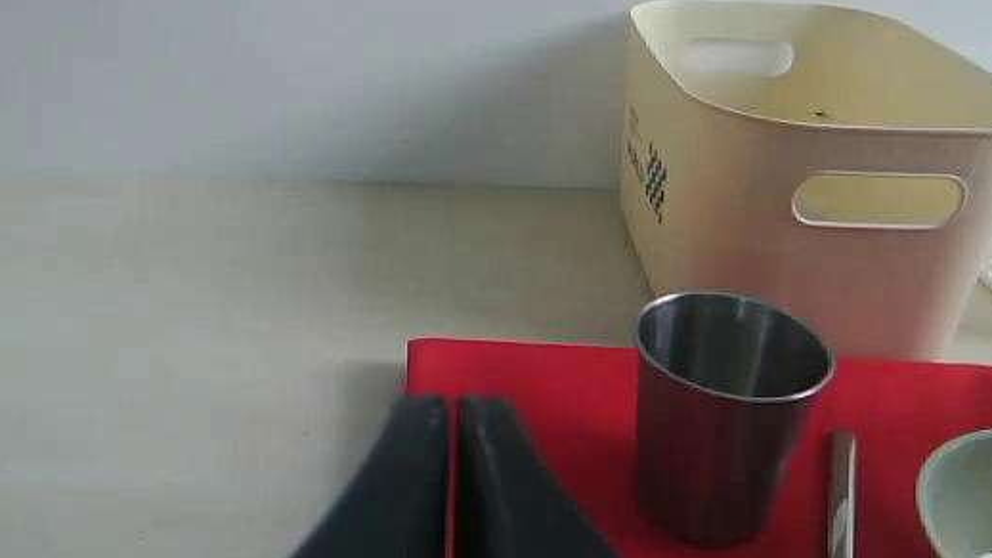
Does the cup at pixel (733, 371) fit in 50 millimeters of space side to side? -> No
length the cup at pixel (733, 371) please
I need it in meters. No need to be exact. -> 0.10 meters
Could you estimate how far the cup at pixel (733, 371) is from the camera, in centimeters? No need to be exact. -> 42 centimeters
